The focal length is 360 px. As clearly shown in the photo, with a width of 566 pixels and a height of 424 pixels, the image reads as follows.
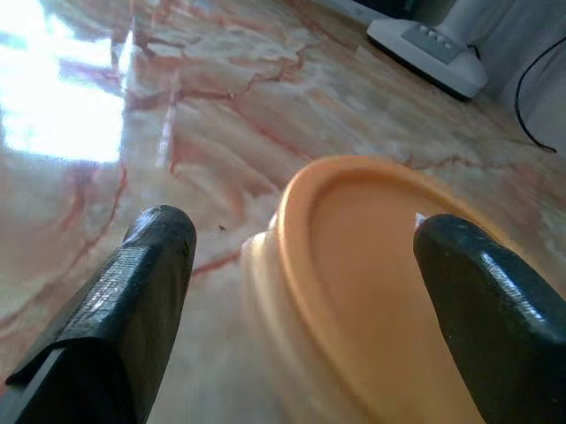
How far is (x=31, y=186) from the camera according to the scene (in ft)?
0.488

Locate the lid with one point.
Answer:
(381, 265)

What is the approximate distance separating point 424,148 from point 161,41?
277 millimetres

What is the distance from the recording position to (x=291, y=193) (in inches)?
4.65

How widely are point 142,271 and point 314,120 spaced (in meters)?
0.269

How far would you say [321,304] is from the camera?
93mm

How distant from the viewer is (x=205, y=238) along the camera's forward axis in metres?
0.171

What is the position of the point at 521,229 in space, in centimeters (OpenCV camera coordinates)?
(22.1, 1.7, 33.7)

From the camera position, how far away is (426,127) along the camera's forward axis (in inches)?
17.20

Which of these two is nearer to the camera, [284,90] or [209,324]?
[209,324]

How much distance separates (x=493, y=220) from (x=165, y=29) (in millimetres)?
344

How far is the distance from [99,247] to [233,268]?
0.057m

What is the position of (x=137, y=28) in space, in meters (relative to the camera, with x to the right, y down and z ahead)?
(-0.127, -0.155, 0.299)

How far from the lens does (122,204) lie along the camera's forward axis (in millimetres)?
163

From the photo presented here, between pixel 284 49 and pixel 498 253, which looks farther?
pixel 284 49

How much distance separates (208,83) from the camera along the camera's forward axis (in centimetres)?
28.2

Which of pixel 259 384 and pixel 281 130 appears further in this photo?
pixel 281 130

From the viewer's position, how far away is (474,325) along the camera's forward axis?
0.243ft
